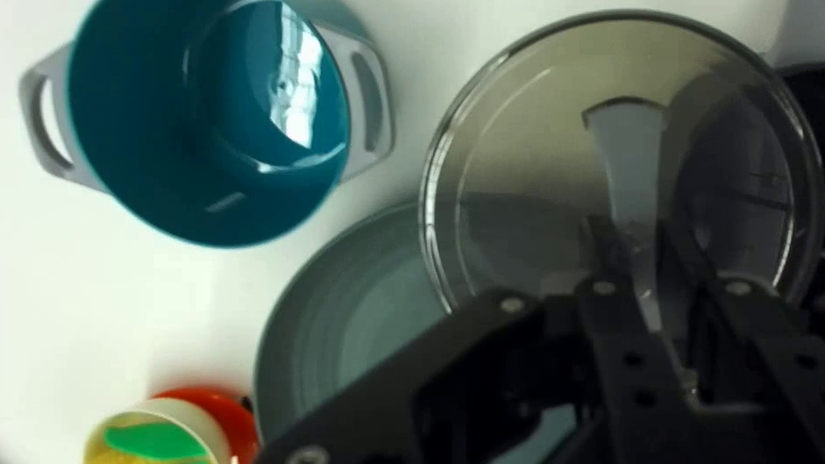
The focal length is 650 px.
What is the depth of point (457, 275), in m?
0.190
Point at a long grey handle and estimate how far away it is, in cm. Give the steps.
Pixel: (44, 76)
Edge pixels: (42, 60), (69, 180)
Size in pixels = sqrt((69 - 42)**2 + (180 - 60)**2) = 123 px
Actual size ~ 5.0 cm
Distance = focal length * actual size / size in pixels = 650 * 5.0 / 123 = 26.4 cm
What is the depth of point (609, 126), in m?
0.179
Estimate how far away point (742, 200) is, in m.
0.188
